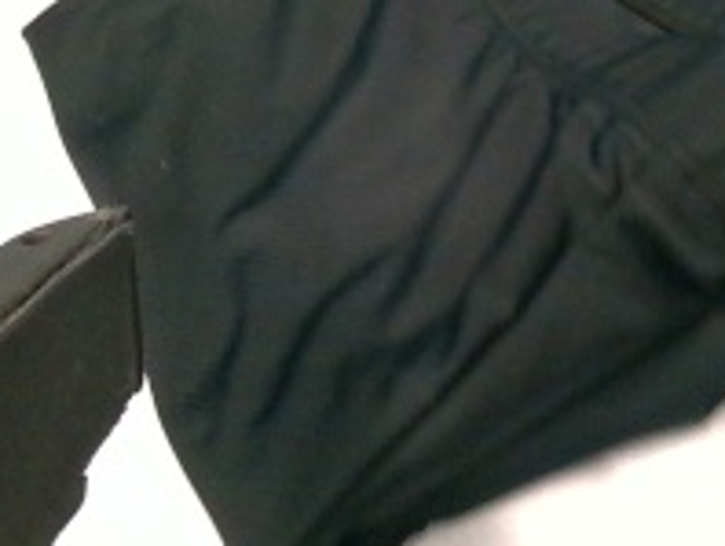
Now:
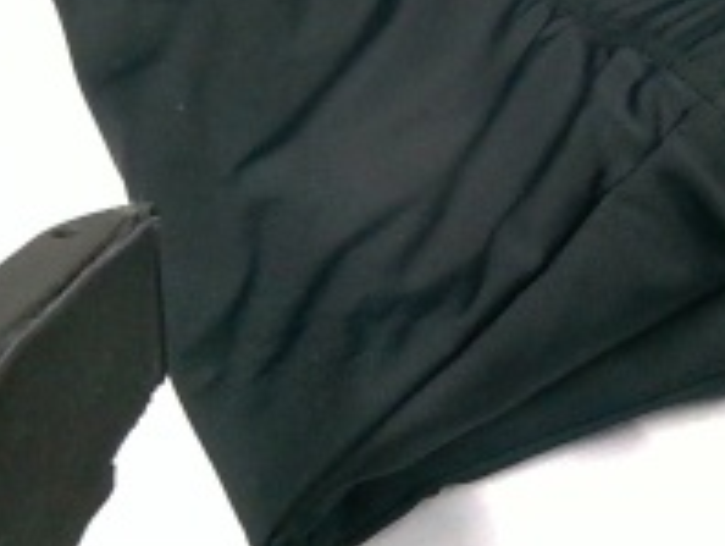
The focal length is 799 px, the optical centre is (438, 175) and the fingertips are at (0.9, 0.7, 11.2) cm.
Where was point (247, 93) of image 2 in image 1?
[228, 148]
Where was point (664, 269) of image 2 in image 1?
[630, 312]
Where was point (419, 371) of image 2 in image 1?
[402, 421]
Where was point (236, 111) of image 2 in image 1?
[218, 167]
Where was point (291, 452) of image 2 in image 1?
[285, 503]
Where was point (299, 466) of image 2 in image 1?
[293, 516]
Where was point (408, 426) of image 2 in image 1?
[394, 473]
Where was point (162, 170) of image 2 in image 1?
[149, 227]
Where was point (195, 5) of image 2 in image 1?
[174, 60]
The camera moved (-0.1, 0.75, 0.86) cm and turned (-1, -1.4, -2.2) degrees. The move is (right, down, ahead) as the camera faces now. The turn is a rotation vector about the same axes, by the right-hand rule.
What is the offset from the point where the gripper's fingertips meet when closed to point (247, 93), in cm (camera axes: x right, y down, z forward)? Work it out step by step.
Same point in image 1: (228, 148)
Lens distortion: small
Without the rotation = (228, 148) rotated by (1, 1.4, 2.2) degrees = (250, 127)
Disparity in y = 127 - 93 = 34 px
Pixels from centre = 127 - 175 = -48 px
Depth = (focal length · move down - pixels from centre · move ahead) / disparity = (799 · 0.75 - (-48) · 0.86) / 34 = (599.25 - (-41.28)) / 34 = 640.53 / 34 = 18.8 cm
Right of the camera = (x - centre x) · depth / focal length = (247 - 438) · 18.8 / 799 = -4.5 cm
Down from the camera = (y - centre y) · depth / focal length = (93 - 175) · 18.8 / 799 = -1.9 cm
Offset = (right, down, depth) - fingertips = (-4.5, -1.9, 18.8) - (0.9, 0.7, 11.2) = (-5.4, -2.6, 7.6) cm
Would closing now pinch that exact spot? no
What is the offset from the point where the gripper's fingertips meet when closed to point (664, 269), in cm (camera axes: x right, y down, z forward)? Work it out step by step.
Same point in image 1: (630, 312)
Lens distortion: small
Without the rotation = (630, 312) rotated by (1, 1.4, 2.2) degrees = (645, 306)
Disparity in y = 306 - 269 = 37 px
Pixels from centre = 306 - 175 = 131 px
Depth = (focal length · move down - pixels from centre · move ahead) / disparity = (799 · 0.75 - 131 · 0.86) / 37 = (599.25 - 112.66) / 37 = 486.59 / 37 = 13.2 cm
Right of the camera = (x - centre x) · depth / focal length = (664 - 438) · 13.2 / 799 = 3.7 cm
Down from the camera = (y - centre y) · depth / focal length = (269 - 175) · 13.2 / 799 = 1.6 cm
Offset = (right, down, depth) - fingertips = (3.7, 1.6, 13.2) - (0.9, 0.7, 11.2) = (2.8, 0.9, 2.0) cm
Would closing now pinch that exact spot? maybe
